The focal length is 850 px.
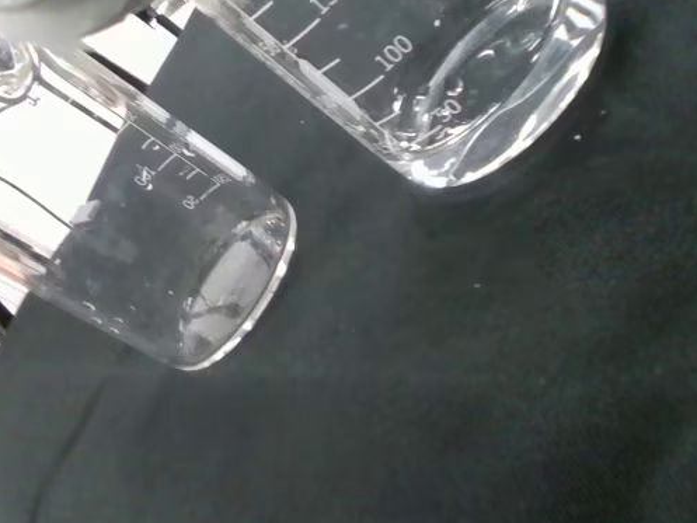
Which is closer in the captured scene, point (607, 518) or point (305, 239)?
point (607, 518)

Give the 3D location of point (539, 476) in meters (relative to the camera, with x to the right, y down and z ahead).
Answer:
(0.030, 0.034, 0.135)

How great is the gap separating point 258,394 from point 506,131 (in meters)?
0.09

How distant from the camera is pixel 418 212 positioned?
8.29 inches

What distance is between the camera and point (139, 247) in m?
0.24

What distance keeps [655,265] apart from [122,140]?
0.481ft

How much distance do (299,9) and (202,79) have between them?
31.9 cm

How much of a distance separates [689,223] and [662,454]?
1.59 inches

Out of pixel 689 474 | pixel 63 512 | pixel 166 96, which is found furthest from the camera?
pixel 166 96

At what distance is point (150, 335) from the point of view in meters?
0.25

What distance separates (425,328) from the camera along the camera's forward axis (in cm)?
18.1

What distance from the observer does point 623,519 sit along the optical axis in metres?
0.12

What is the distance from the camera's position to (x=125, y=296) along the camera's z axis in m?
0.24

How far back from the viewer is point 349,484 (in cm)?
17.2

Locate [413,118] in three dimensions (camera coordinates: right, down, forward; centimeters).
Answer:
(1.4, -3.1, 18.6)

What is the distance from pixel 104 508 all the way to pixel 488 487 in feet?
0.51

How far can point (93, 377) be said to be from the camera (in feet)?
1.11

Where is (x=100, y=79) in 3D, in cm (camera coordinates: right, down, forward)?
(-6.5, -4.8, 22.9)

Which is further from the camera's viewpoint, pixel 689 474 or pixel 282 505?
pixel 282 505

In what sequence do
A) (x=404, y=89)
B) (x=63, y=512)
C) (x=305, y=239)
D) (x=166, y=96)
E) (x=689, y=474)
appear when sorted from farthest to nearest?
(x=166, y=96) > (x=63, y=512) > (x=305, y=239) > (x=404, y=89) > (x=689, y=474)

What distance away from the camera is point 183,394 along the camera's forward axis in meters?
0.26

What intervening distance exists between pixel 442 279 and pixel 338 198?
7.3cm

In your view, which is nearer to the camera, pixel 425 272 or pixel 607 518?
pixel 607 518
